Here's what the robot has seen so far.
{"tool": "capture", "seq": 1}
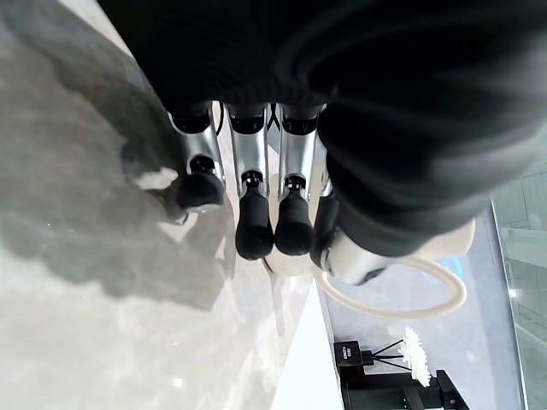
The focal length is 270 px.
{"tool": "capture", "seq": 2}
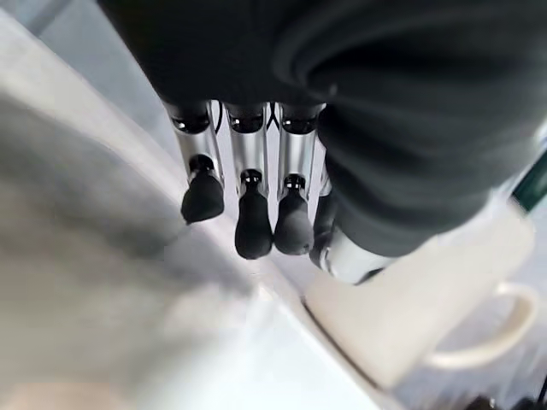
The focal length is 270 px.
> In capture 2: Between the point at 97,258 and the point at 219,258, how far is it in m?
Around 0.076m
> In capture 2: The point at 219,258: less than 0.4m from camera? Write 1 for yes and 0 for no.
1
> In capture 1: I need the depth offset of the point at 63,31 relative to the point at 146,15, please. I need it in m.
Around 0.028m
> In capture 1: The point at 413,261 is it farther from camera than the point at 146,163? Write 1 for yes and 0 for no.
1
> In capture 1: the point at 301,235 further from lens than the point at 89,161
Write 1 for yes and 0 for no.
1
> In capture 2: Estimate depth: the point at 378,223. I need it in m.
Around 0.079m
